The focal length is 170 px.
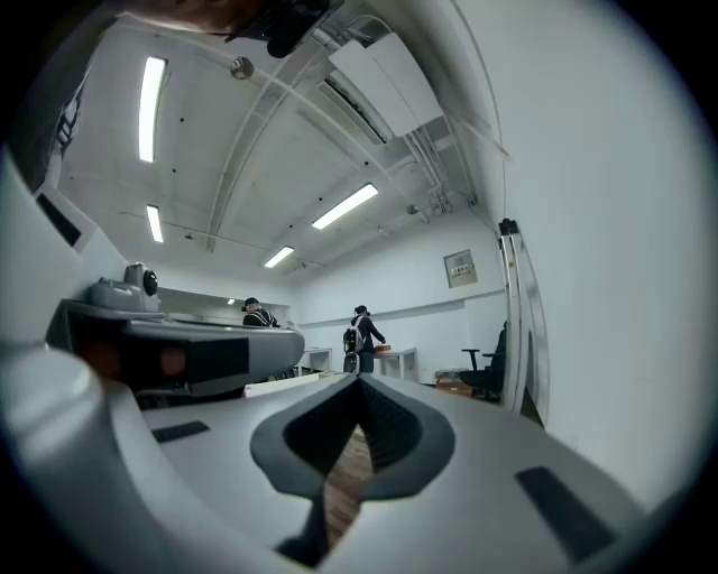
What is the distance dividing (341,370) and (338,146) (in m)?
4.288

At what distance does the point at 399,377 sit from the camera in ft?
9.686

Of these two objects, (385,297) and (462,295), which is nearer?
(462,295)

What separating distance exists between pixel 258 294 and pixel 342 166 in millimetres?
4064

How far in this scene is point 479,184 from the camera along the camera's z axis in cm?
182.2

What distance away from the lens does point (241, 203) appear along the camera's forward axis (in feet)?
8.264

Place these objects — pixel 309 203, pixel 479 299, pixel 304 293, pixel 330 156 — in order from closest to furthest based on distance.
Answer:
pixel 330 156 → pixel 479 299 → pixel 309 203 → pixel 304 293

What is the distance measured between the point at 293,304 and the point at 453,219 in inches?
196.07

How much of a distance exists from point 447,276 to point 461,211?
3.845 feet

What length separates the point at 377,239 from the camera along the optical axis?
11.680 ft

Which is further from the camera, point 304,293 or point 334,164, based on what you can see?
point 304,293

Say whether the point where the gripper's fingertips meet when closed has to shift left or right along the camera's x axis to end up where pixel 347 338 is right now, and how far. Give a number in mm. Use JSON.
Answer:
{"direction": "left", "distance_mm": 206}

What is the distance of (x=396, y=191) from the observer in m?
2.504

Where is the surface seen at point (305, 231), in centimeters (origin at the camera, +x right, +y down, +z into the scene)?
(-120.6, -132.5, 347.3)

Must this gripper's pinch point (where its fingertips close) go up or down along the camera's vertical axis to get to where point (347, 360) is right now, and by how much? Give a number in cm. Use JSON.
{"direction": "down", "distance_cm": 94.2}

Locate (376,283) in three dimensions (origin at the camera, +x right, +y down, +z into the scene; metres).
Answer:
(0.312, -0.189, 3.456)

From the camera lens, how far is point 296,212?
2.941 meters

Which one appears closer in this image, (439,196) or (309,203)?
(439,196)

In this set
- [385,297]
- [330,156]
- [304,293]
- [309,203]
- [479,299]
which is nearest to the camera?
[330,156]

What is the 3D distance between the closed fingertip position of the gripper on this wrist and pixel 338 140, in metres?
2.558

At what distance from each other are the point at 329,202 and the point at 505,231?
263.8 centimetres

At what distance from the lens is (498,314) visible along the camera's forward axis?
2027 mm

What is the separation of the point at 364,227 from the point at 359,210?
418 mm

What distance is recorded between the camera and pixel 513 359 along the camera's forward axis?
1021mm

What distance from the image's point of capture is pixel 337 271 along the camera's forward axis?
13.916 feet

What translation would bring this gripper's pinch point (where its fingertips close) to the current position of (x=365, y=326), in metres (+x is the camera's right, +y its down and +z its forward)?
(0.067, 0.468, 2.417)

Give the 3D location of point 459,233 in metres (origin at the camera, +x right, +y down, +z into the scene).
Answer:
(1.626, -0.972, 2.502)
